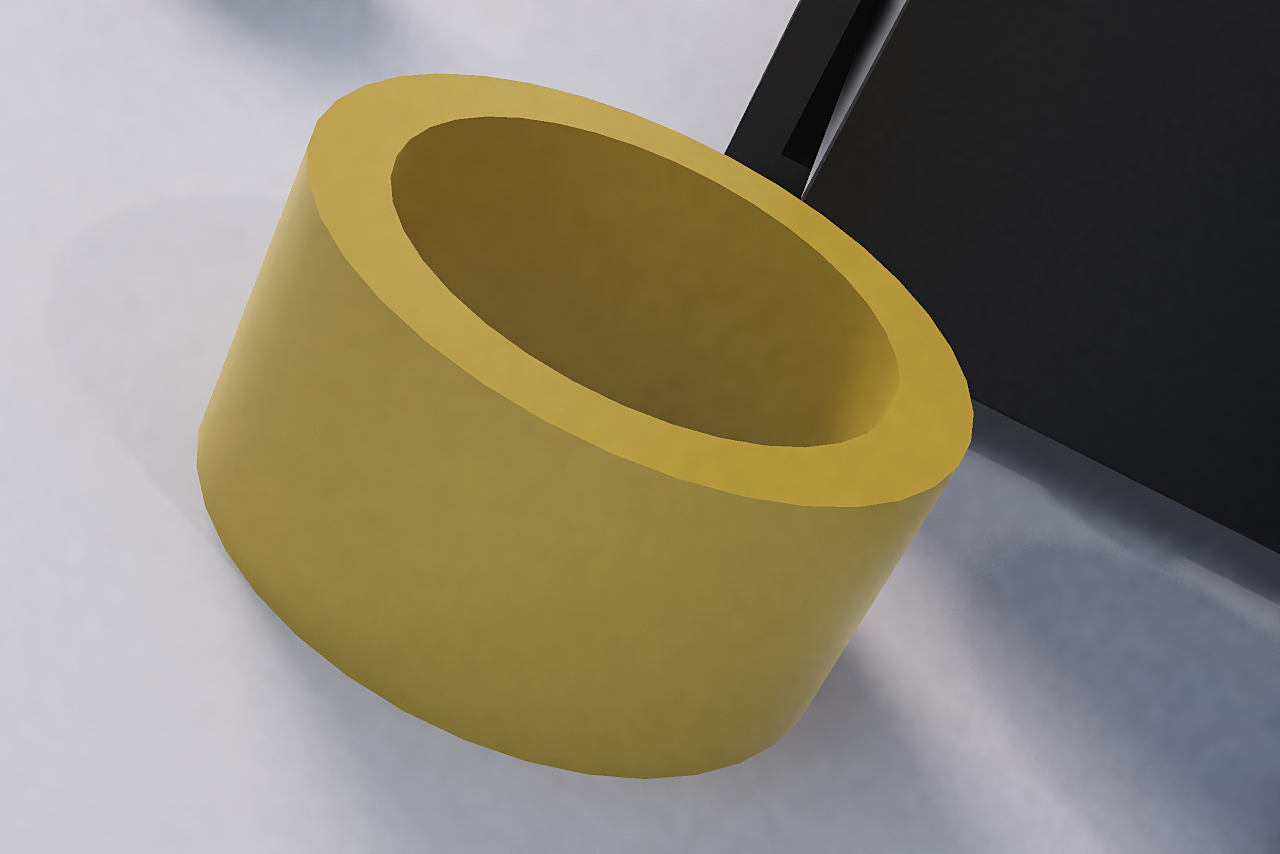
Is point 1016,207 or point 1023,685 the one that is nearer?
point 1023,685

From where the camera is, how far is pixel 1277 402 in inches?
14.59

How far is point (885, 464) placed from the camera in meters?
0.270

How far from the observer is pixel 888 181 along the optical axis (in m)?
0.366

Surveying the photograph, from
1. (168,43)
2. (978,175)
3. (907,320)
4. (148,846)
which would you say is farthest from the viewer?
(168,43)

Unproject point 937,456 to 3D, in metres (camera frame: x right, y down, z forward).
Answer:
(0.040, 0.004, 0.278)

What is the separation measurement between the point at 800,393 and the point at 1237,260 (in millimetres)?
92

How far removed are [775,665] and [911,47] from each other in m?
0.128

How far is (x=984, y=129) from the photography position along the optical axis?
35.9 cm

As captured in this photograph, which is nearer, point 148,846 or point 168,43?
point 148,846

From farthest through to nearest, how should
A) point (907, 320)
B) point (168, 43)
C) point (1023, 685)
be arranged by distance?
point (168, 43) > point (1023, 685) > point (907, 320)

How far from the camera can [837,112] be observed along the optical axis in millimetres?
455

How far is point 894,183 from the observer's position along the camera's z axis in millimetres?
366

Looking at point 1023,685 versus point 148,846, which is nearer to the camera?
point 148,846

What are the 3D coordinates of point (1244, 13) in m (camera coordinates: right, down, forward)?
(0.099, -0.067, 0.341)

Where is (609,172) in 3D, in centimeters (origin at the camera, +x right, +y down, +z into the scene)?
(-0.5, -3.9, 32.1)

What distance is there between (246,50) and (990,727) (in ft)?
0.632

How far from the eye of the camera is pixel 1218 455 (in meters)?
0.377

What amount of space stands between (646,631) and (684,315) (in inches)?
3.28

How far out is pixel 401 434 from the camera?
25.3 centimetres

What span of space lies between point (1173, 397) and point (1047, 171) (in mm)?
48

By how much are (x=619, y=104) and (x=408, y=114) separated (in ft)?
0.544

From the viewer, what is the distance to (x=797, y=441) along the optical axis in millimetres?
319
